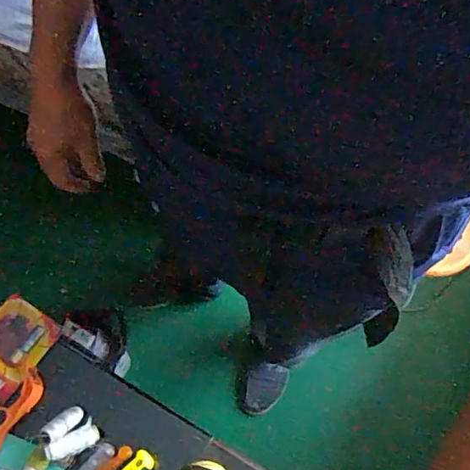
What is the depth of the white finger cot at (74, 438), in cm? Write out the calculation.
Edge pixels: (44, 455), (96, 425)
True size ~ 6.2 cm
Size in the image = sqrt((96 - 44)**2 + (455 - 425)**2) = 60 px
Focal length ~ 500 px
Depth = focal length * true size / size in the image = 500 * 6.2 / 60 = 51.7 cm
